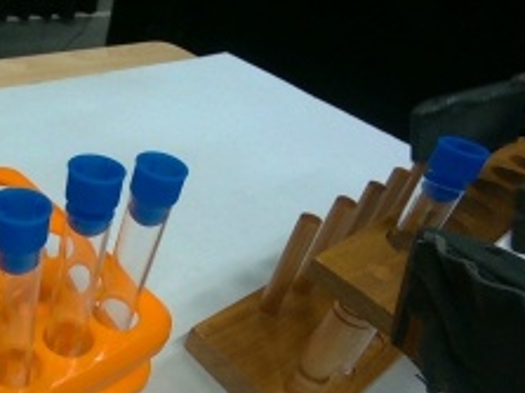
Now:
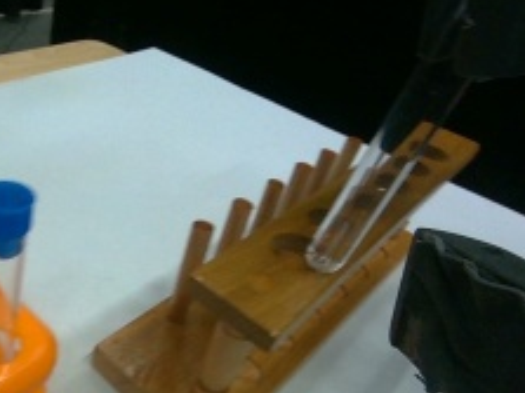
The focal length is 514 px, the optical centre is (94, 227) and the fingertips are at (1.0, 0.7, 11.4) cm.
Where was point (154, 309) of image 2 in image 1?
[245, 299]
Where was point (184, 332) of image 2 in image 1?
[277, 323]
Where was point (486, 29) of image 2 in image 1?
out of view
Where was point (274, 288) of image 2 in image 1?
[395, 278]
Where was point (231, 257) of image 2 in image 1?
[352, 245]
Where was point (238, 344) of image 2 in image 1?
[354, 332]
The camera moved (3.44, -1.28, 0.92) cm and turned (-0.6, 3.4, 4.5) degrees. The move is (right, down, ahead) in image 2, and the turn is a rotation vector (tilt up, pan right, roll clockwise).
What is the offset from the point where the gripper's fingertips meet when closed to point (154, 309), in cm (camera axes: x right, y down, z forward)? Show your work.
Match in image 1: (245, 299)
Lens distortion: small
Without the rotation = (245, 299) rotated by (0.6, -3.4, -4.5) degrees = (217, 282)
Parallax in x = 217 − 154 = 63 px
Pixels from centre = 217 − 94 = 123 px
Depth = (focal length × move right − pixels from centre × move ahead) / parallax = (514 × 3.44 − 123 × 0.92) / 63 = (1768.16 − 113.16) / 63 = 1655 / 63 = 26.3 cm
Right of the camera = (x − centre x) × depth / focal length = (154 − 94) × 26.3 / 514 = 3.1 cm
Down from the camera = (y − centre y) × depth / focal length = (309 − 227) × 26.3 / 514 = 4.2 cm
Offset = (right, down, depth) − fingertips = (3.1, 4.2, 26.3) − (1.0, 0.7, 11.4) = (2.1, 3.5, 14.9) cm
Would the fingertips close on that exact spot? no
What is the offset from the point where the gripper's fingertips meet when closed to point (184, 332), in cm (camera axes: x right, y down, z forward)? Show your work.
Match in image 1: (277, 323)
Lens distortion: small
Without the rotation = (277, 323) rotated by (0.6, -3.4, -4.5) degrees = (250, 302)
Parallax in x = 250 − 184 = 66 px
Pixels from centre = 250 − 94 = 156 px
Depth = (focal length × move right − pixels from centre × move ahead) / parallax = (514 × 3.44 − 156 × 0.92) / 66 = (1768.16 − 143.52) / 66 = 1624.64 / 66 = 24.6 cm
Right of the camera = (x − centre x) × depth / focal length = (184 − 94) × 24.6 / 514 = 4.3 cm
Down from the camera = (y − centre y) × depth / focal length = (332 − 227) × 24.6 / 514 = 5.0 cm
Offset = (right, down, depth) − fingertips = (4.3, 5.0, 24.6) − (1.0, 0.7, 11.4) = (3.3, 4.3, 13.2) cm
Would the fingertips close on that exact spot? no
